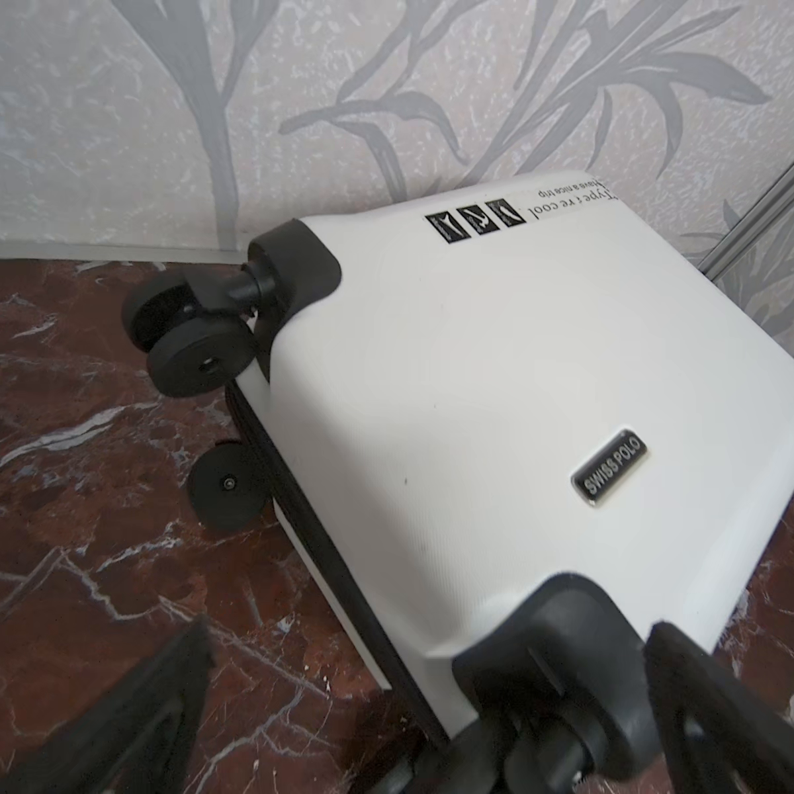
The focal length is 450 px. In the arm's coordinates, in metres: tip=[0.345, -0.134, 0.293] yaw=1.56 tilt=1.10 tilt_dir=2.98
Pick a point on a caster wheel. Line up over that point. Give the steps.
Caster wheel: pixel (227, 489)
Where the gripper would land: (306, 712)
Offset right in the image ~ -0.080 m
Offset up in the image ~ 0.130 m
Image right, in the arm's axes = (cos(yaw), sin(yaw)) = (cos(1.56), sin(1.56)) = (0.011, 1.000)
Image up, in the arm's axes = (-sin(yaw), cos(yaw)) = (-1.000, 0.011)
Move = offset right * image right + offset up * image up = -0.080 * (0.011, 1.000) + 0.130 * (-1.000, 0.011) = (-0.131, -0.079) m
New position = tip + move = (0.345, -0.134) + (-0.131, -0.079) = (0.214, -0.213) m
Distance to move = sqrt((-0.131)**2 + (-0.079)**2) = 0.153 m
Lined up before moving (within 0.02 m)? 0.153 >= 0.02, so no
